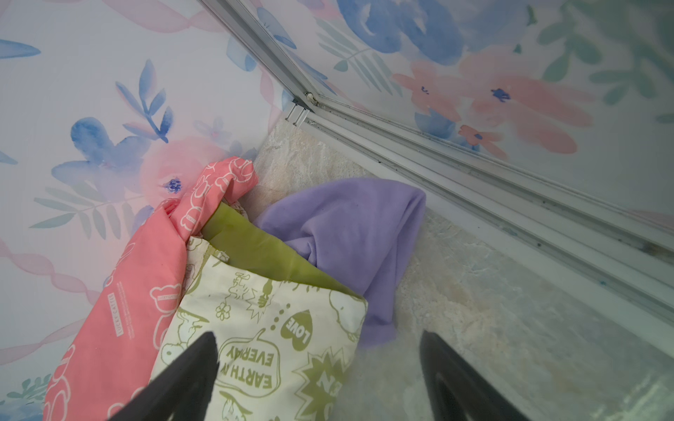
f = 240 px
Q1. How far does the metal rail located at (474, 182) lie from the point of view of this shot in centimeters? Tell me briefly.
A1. I'd estimate 24.1 centimeters.

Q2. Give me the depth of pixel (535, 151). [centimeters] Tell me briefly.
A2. Estimated at 18.7 centimeters.

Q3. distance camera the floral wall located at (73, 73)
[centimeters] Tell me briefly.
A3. 28.3 centimeters.

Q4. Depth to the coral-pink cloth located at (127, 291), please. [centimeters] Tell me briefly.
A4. It's roughly 24.6 centimeters from the lens.

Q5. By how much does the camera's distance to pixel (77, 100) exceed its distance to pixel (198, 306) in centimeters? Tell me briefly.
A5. Around 7.9 centimeters deeper.

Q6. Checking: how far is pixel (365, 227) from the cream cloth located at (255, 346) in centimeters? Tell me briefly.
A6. 12.8 centimeters

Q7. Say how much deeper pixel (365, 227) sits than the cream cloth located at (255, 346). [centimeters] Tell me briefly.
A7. Roughly 3.7 centimeters.

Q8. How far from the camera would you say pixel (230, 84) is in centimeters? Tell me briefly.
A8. Roughly 38.2 centimeters.

